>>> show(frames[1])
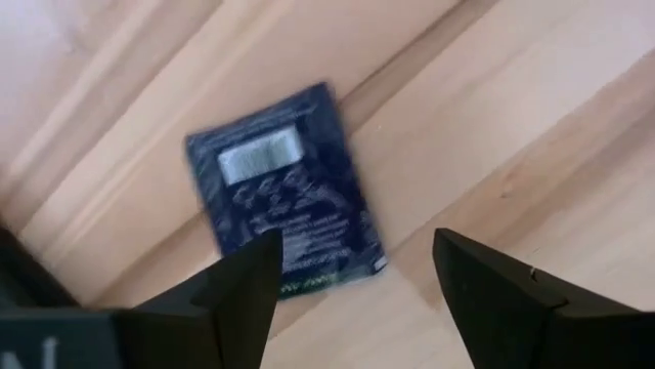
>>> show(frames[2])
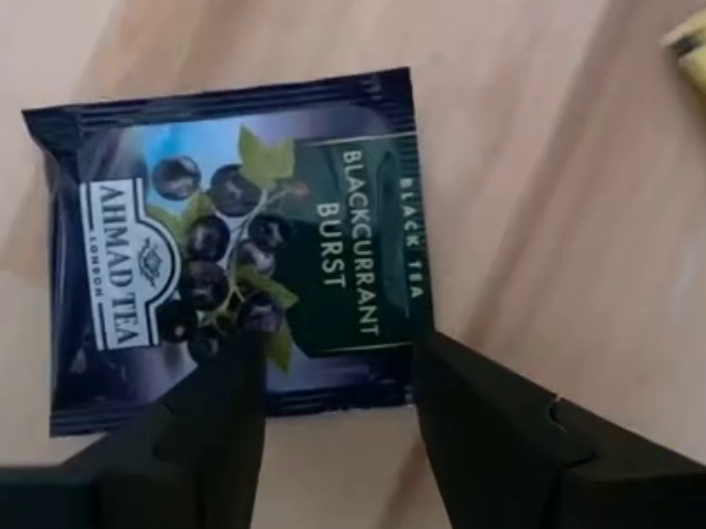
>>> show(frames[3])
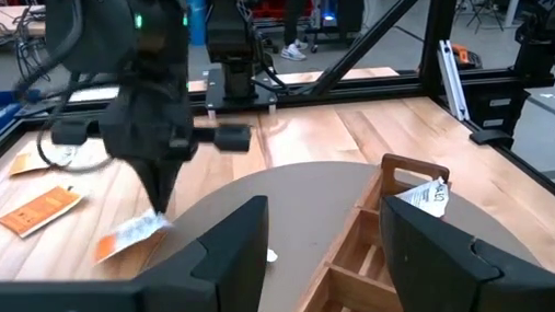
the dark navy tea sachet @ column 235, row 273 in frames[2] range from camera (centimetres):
10.6
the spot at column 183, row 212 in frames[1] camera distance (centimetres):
13.8
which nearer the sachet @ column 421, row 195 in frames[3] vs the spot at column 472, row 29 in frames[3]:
sachet @ column 421, row 195 in frames[3]
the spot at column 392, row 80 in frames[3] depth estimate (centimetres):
70.8
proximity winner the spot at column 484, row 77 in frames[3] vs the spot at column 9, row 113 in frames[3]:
spot at column 484, row 77 in frames[3]
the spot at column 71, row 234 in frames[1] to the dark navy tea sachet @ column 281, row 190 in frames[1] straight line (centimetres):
10.3
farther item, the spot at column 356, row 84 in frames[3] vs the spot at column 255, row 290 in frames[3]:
spot at column 356, row 84 in frames[3]
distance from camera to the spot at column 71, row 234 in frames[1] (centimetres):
14.8
